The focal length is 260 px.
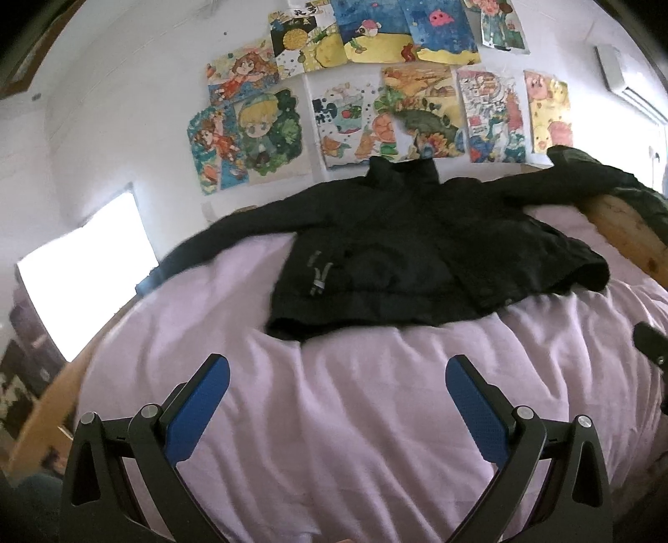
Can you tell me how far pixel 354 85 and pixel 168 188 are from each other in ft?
3.086

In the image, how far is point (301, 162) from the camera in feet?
2.871

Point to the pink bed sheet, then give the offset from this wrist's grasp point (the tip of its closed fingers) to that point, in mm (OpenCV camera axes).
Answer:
[334, 418], offset (-1, 90, 77)

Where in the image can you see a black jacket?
(418, 251)

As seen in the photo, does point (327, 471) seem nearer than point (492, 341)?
Yes

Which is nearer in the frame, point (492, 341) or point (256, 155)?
point (492, 341)

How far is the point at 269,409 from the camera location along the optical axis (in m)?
0.221

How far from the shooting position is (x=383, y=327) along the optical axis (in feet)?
0.934

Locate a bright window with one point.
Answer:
(83, 284)

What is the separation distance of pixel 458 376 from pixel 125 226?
1.660 metres

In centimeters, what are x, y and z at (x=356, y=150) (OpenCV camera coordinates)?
(7.4, -46.3, 83.0)

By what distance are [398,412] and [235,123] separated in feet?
3.436

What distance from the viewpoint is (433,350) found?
0.809 feet

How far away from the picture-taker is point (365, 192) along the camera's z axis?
68.2 centimetres

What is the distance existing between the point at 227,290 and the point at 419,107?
84.9 centimetres

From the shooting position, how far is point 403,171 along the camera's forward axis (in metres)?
0.744

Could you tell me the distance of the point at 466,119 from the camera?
71.1 cm

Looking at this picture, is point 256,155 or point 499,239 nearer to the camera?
point 499,239

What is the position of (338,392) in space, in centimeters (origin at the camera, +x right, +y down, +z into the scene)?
(0.3, 10.9, 23.1)

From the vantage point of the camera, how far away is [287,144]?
84.4cm
